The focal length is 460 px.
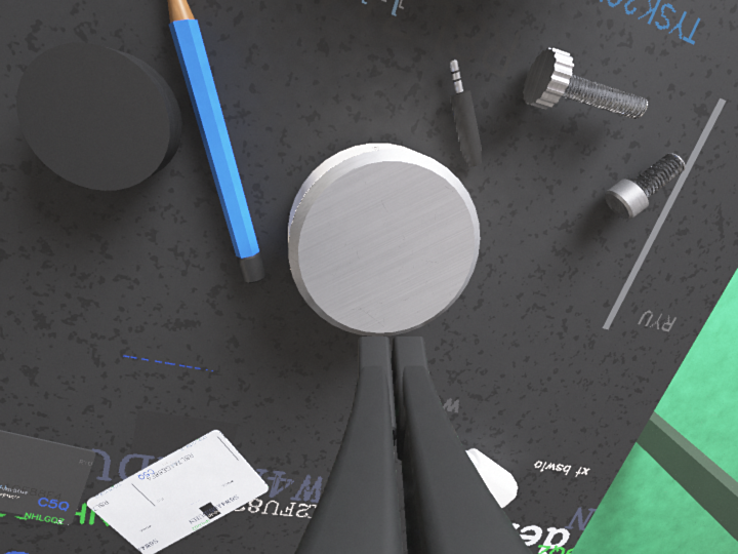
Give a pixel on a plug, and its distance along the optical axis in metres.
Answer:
(464, 120), 0.209 metres

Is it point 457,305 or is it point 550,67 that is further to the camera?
point 457,305

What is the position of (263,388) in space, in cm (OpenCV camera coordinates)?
(-5.7, 6.1, 25.2)

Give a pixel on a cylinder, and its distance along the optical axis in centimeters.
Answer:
[98, 116], 17.2 centimeters

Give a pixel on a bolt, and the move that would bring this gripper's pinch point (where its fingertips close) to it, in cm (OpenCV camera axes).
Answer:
(559, 81), offset (7.4, -10.5, 6.1)

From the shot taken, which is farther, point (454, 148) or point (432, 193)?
point (454, 148)

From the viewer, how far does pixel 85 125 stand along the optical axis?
0.173m

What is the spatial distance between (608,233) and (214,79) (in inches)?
8.37

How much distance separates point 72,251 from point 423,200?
160mm

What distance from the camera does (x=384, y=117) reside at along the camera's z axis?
0.694 feet

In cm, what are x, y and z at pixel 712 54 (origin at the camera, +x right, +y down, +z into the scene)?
(16.8, -10.9, 22.6)

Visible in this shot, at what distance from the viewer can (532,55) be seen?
0.212 metres

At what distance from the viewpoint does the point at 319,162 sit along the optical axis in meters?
0.214

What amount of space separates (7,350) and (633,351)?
1.125 ft

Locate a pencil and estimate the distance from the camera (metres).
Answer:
(215, 137), 0.193 metres

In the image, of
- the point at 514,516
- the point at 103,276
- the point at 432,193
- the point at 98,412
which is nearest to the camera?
the point at 432,193

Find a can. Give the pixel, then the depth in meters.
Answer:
[381, 239], 0.195 meters

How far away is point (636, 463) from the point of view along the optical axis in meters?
1.522

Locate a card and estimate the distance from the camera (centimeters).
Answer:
[179,493], 26.6 centimeters

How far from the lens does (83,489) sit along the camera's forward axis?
10.03 inches

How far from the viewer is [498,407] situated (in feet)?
0.930

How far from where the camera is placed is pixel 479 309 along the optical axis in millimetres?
256

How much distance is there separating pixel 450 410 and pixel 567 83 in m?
0.185
